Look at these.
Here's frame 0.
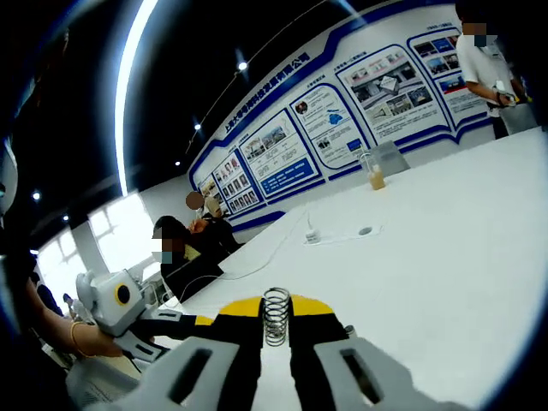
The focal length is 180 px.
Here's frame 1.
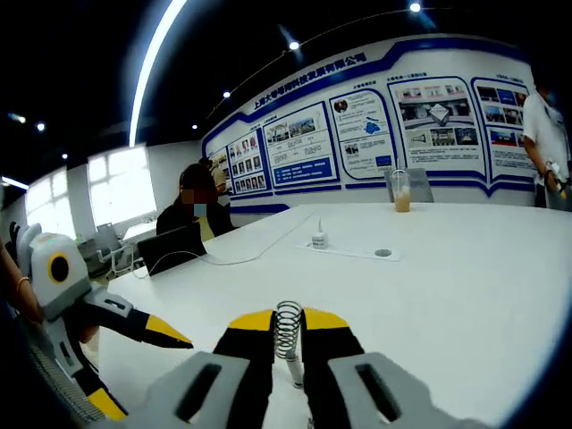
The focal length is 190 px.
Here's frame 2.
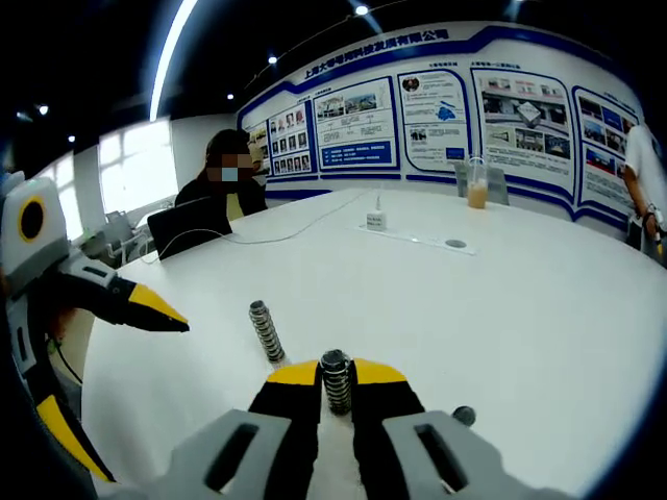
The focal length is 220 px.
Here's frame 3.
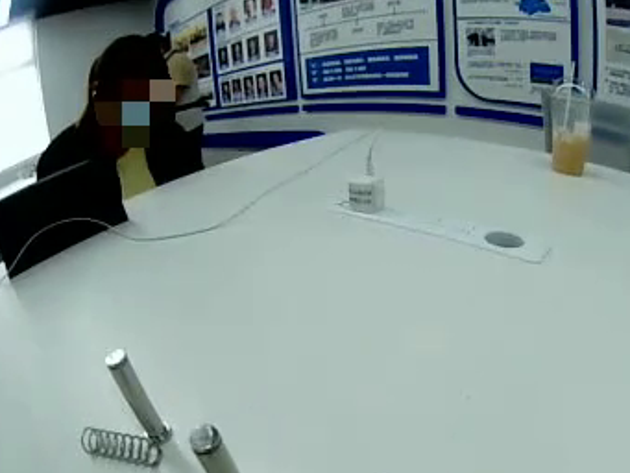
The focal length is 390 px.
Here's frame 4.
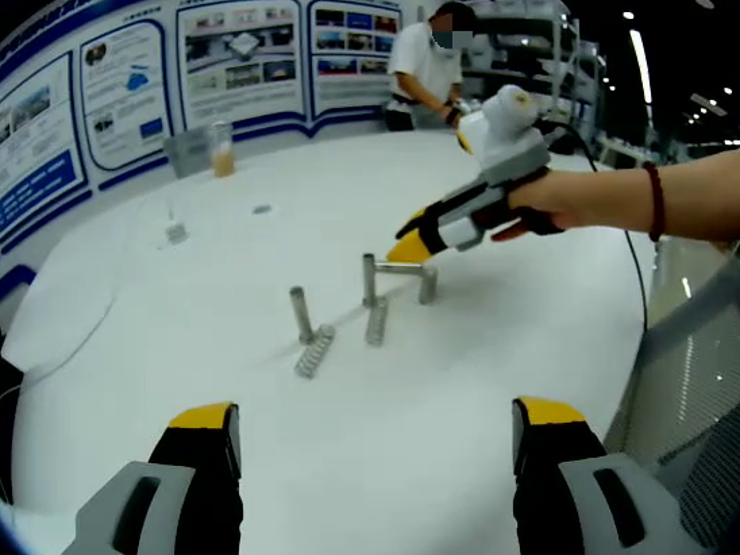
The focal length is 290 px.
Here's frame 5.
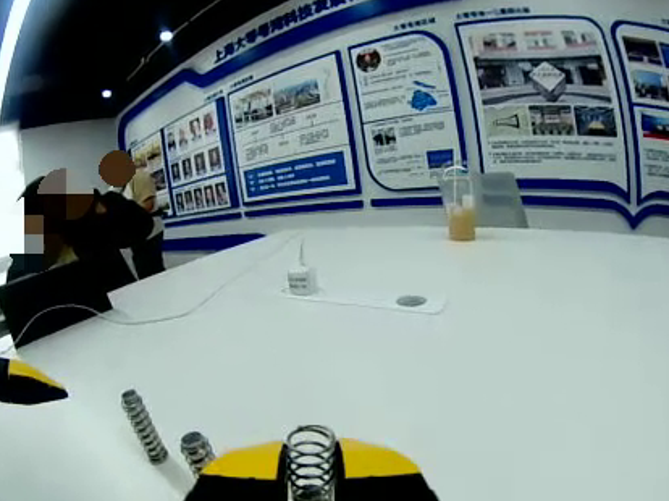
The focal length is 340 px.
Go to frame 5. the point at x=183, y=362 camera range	0.33 m
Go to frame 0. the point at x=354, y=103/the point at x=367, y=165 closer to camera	the point at x=367, y=165
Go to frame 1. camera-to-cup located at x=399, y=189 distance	0.66 m
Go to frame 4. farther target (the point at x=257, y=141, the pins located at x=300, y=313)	the point at x=257, y=141
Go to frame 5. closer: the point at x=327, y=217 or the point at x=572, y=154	the point at x=572, y=154
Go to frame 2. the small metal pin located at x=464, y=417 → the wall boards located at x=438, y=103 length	2.26 m
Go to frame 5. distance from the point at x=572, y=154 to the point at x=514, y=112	0.42 m
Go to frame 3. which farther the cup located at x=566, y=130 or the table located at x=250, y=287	the cup
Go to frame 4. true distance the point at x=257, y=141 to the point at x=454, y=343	2.24 m
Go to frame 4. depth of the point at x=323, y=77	1.91 m
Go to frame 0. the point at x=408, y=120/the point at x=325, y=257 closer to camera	the point at x=325, y=257
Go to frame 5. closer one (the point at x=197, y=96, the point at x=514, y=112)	the point at x=514, y=112
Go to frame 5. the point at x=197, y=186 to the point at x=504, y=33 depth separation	1.76 m
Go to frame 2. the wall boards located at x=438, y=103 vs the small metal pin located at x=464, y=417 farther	the wall boards
